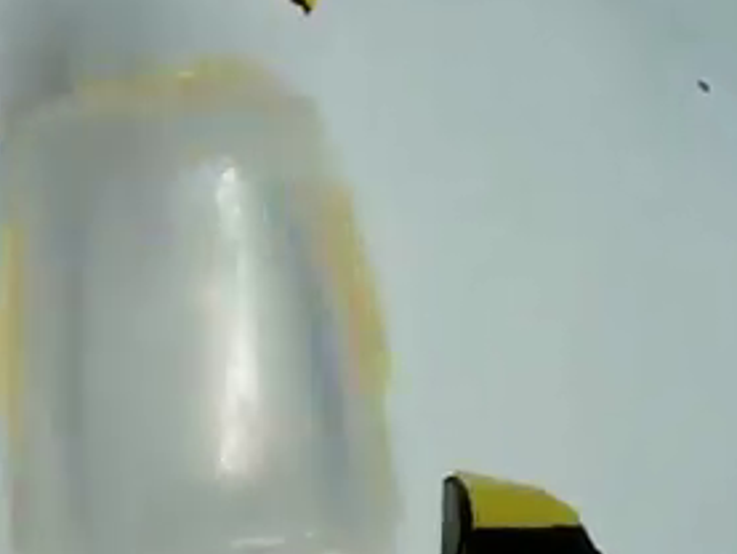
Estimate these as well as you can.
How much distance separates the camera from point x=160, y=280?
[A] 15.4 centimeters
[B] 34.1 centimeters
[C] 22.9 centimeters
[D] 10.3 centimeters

C

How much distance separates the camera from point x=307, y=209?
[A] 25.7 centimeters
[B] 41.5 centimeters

A

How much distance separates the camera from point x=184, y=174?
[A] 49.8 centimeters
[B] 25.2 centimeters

B

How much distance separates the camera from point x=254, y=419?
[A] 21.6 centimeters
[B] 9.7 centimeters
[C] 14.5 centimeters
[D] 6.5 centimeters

A

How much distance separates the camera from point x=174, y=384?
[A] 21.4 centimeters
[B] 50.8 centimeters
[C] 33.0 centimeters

A

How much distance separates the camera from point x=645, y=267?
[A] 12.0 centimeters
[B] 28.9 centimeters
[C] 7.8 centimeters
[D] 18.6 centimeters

B

